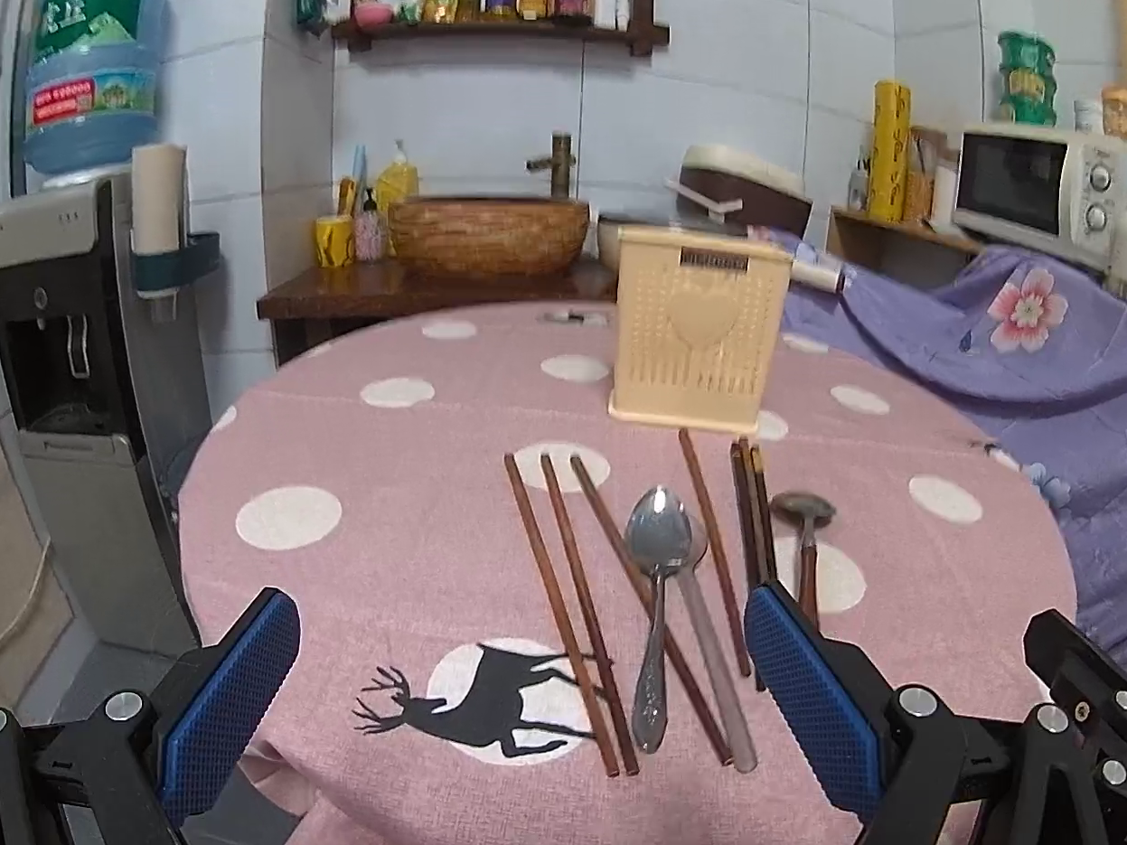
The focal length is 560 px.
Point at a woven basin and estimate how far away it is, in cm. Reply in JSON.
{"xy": [441, 235], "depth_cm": 87.1}
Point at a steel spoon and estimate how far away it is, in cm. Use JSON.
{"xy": [657, 532], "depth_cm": 29.0}
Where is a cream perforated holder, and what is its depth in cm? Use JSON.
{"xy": [702, 300], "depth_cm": 40.4}
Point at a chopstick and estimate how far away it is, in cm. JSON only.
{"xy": [511, 467], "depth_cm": 38.4}
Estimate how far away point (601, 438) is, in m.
0.43
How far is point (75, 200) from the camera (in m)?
0.55
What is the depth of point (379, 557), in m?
0.30
